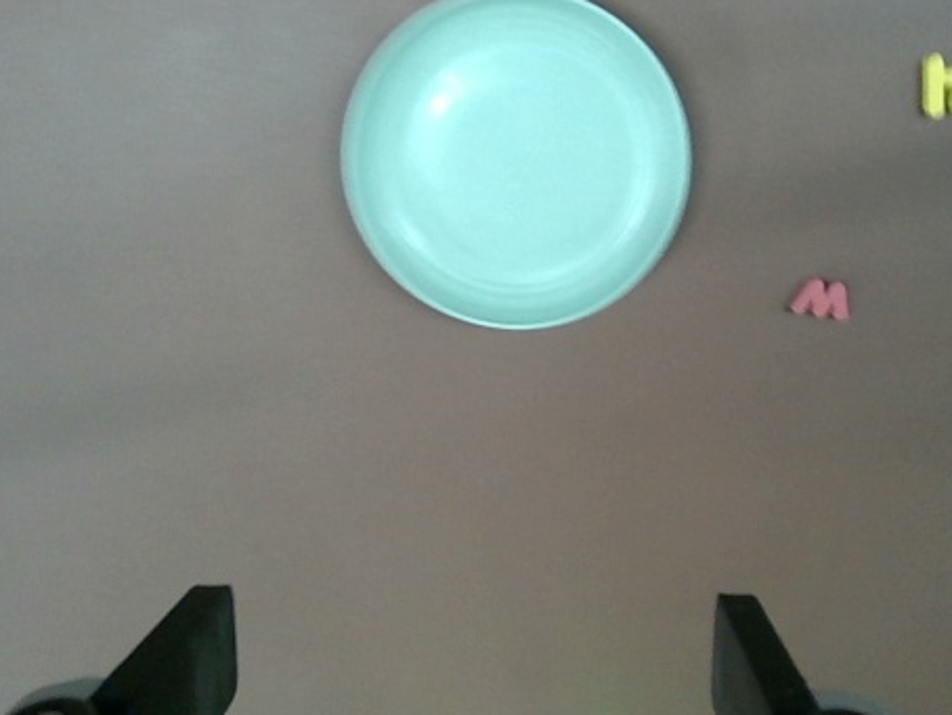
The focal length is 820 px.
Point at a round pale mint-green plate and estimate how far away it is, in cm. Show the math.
Pixel: (514, 147)
Endpoints: (342, 157), (688, 157)
Size in the image = 688 − 342 = 346 px
Actual size ≈ 20.0 cm
Distance from the camera = focal length × actual size / size in the image = 820 × 20.0 / 346 = 47.4 cm
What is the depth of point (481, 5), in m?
0.450
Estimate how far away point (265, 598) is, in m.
0.614
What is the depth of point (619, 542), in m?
0.589
